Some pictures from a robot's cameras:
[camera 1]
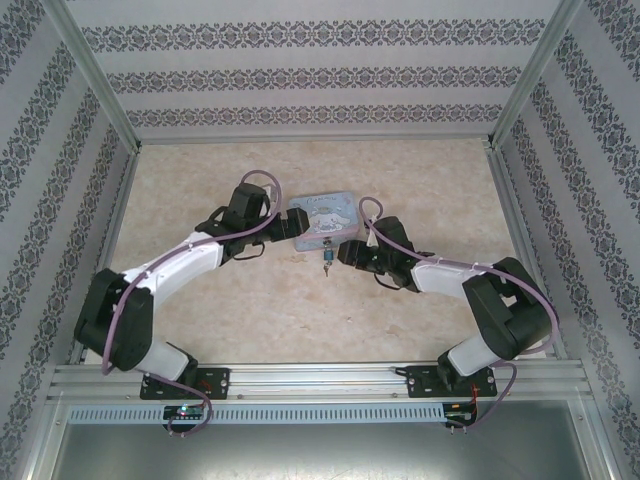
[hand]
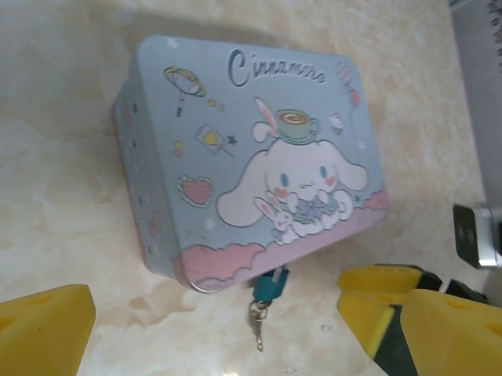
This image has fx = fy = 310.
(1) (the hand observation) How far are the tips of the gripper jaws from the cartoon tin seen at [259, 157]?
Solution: 10 cm
